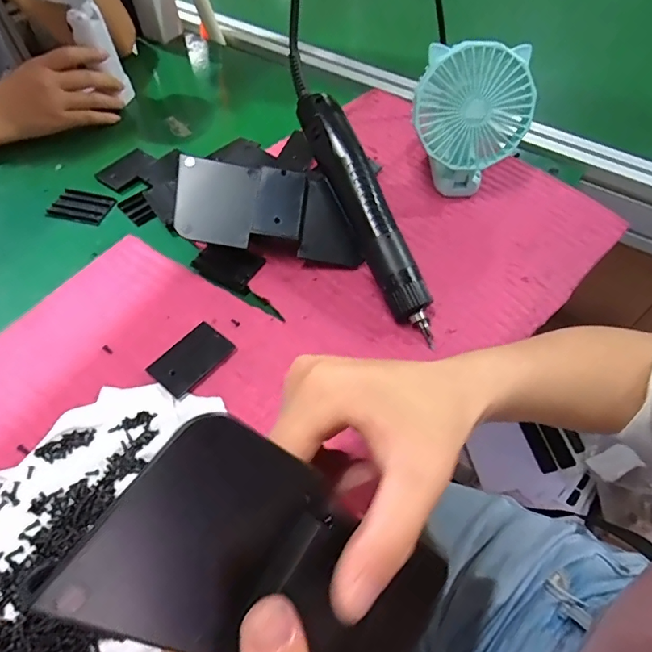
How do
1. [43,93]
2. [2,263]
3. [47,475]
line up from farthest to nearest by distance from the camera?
1. [43,93]
2. [2,263]
3. [47,475]

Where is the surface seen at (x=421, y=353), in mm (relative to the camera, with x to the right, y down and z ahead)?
(73, 21, 368)

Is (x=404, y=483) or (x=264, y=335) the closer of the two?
(x=404, y=483)

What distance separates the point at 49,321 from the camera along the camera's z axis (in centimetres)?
39.2

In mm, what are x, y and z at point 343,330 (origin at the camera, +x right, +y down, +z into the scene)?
(14, 3, 382)

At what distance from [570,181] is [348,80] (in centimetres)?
29.6

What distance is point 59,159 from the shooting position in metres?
0.516

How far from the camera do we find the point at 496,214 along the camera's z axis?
0.448 m

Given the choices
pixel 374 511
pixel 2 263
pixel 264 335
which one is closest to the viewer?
pixel 374 511

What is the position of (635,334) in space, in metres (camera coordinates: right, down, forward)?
(0.229, 0.006, 0.349)

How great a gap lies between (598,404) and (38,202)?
1.684 ft

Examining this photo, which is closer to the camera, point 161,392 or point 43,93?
point 161,392

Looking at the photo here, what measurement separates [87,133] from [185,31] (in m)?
0.248

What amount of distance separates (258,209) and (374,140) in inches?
7.51

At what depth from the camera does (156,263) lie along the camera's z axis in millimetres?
424

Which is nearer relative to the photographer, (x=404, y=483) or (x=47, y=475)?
(x=404, y=483)

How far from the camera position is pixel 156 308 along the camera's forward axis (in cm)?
39.9

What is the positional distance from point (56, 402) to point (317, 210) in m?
0.251

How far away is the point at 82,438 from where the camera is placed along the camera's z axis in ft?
1.108

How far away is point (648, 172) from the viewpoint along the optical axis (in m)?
0.475

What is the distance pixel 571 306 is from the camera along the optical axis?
95.0cm

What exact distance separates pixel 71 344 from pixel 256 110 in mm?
324

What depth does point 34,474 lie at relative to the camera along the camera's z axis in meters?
0.325
